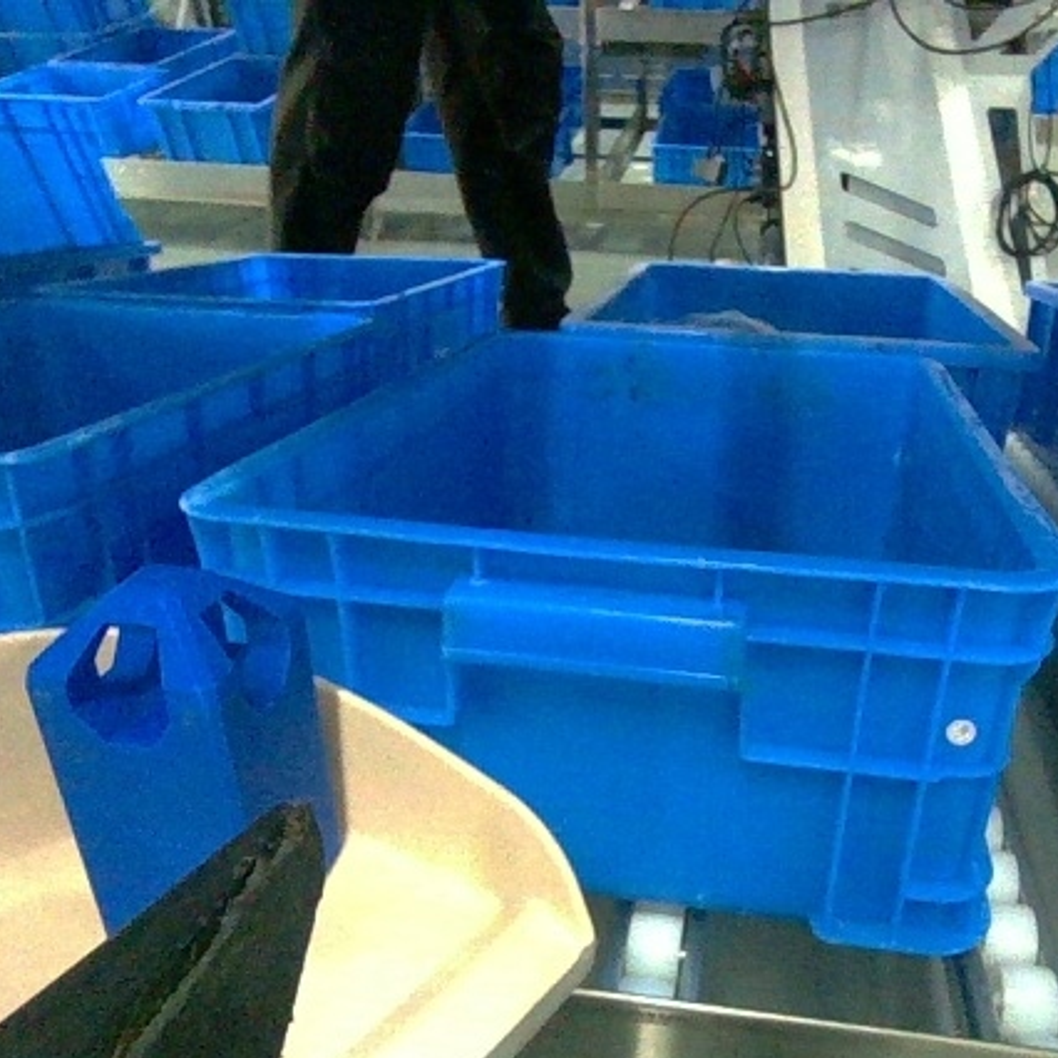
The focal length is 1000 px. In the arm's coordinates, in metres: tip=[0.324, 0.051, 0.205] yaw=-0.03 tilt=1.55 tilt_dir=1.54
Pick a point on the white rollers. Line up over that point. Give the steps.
White rollers: pixel (1012, 997)
Where the gripper would land: below the image
Error right in the image ≈ 0.139 m
Error up in the image ≈ 0.178 m
Image right, in the arm's axes = (cos(yaw), sin(yaw)) = (cos(-0.03), sin(-0.03)) = (1.000, -0.030)
Image up, in the arm's axes = (-sin(yaw), cos(yaw)) = (0.030, 1.000)
Move = error right × image right + error up × image up = 0.139 × (1.000, -0.030) + 0.178 × (0.030, 1.000) = (0.144, 0.174) m
Target = tip + move = (0.324, 0.051) + (0.144, 0.174) = (0.468, 0.225) m
Distance to move = √(0.144² + 0.174²) = 0.226 m
Lined up to begin with (within 0.02 m)? 0.226 ≥ 0.02, so no
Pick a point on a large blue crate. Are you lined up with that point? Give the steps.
Large blue crate: pixel (639, 599)
Where the gripper would land: below the image
Error right in the image ≈ -0.007 m
Error up in the image ≈ 0.216 m
Image right, in the arm's axes = (cos(yaw), sin(yaw)) = (cos(-0.03), sin(-0.03)) = (1.000, -0.030)
Image up, in the arm's axes = (-sin(yaw), cos(yaw)) = (0.030, 1.000)
Move = error right × image right + error up × image up = -0.007 × (1.000, -0.030) + 0.216 × (0.030, 1.000) = (-0.001, 0.216) m
Target = tip + move = (0.324, 0.051) + (-0.001, 0.216) = (0.323, 0.267) m
Distance to move = √((-0.001)² + 0.216²) = 0.216 m
Lined up (within 0.02 m)? 0.216 ≥ 0.02, so no
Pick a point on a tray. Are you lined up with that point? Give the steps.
Tray: pixel (393, 972)
Where the gripper would land: below the image
Error right in the image ≈ -0.065 m
Error up in the image ≈ 0.084 m
Image right, in the arm's axes = (cos(yaw), sin(yaw)) = (cos(-0.03), sin(-0.03)) = (1.000, -0.030)
Image up, in the arm's axes = (-sin(yaw), cos(yaw)) = (0.030, 1.000)
Move = error right × image right + error up × image up = -0.065 × (1.000, -0.030) + 0.084 × (0.030, 1.000) = (-0.062, 0.086) m
Target = tip + move = (0.324, 0.051) + (-0.062, 0.086) = (0.262, 0.137) m
Distance to move = √((-0.062)² + 0.086²) = 0.106 m
Lined up (within 0.02 m)? 0.106 ≥ 0.02, so no
